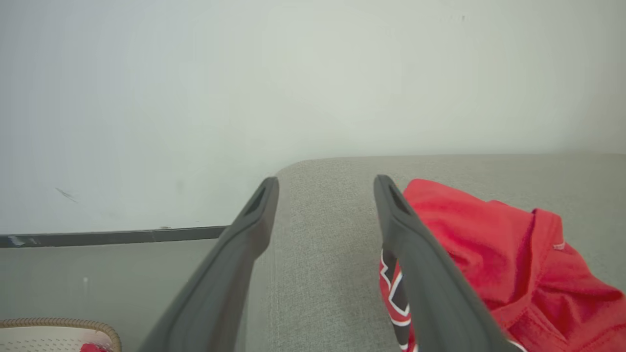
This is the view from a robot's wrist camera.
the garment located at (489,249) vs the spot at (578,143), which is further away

Looks like the spot at (578,143).

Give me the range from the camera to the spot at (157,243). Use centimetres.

It's 65.4 centimetres away.

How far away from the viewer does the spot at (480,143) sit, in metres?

It's roughly 0.586 metres from the lens.

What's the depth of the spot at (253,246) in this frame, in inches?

Somewhere near 3.3 inches.

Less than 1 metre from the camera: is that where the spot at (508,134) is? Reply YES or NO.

YES

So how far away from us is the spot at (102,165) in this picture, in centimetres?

Depth: 51.1 centimetres.

